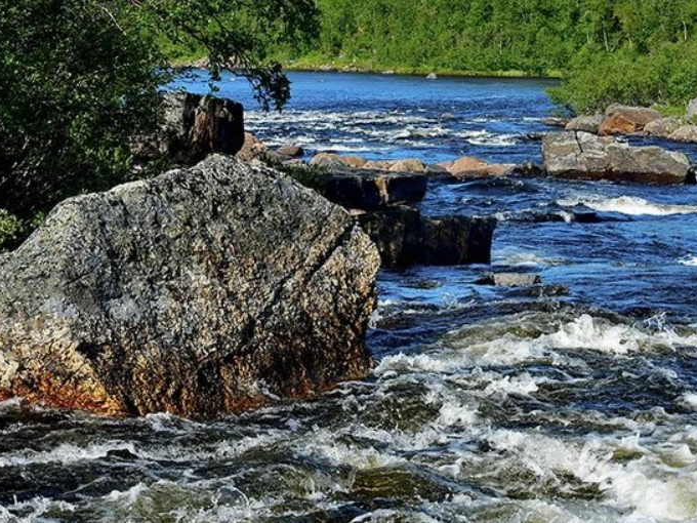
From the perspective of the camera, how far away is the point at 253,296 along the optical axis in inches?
516

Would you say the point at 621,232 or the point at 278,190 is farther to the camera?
the point at 621,232

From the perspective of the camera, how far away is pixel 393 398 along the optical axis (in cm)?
1299

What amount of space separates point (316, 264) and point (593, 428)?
3821 millimetres

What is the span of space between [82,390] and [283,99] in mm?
10082

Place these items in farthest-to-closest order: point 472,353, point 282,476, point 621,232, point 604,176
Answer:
point 604,176 → point 621,232 → point 472,353 → point 282,476

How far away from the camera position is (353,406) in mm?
12729

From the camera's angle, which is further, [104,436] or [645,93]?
[645,93]

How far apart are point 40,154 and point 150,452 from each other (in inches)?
262

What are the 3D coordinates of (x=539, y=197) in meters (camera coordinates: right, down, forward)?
(5.76, -1.93, 34.15)

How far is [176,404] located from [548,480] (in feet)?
13.5

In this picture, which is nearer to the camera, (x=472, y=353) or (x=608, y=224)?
(x=472, y=353)

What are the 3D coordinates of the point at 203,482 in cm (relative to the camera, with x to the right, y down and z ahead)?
(-133, 203, 1049)

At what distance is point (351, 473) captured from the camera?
10807 mm

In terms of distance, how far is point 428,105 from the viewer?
79.6m

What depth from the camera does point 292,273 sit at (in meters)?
13.4

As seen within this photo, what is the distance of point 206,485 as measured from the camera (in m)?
10.4

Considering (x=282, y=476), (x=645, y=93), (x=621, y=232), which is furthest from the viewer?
(x=645, y=93)

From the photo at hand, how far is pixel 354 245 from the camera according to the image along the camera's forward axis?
1397cm

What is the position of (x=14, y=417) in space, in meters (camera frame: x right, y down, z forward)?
(-3.48, 1.63, 11.95)

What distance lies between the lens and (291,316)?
13.2m

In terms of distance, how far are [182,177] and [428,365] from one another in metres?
3.84

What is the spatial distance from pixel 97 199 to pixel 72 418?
263 cm
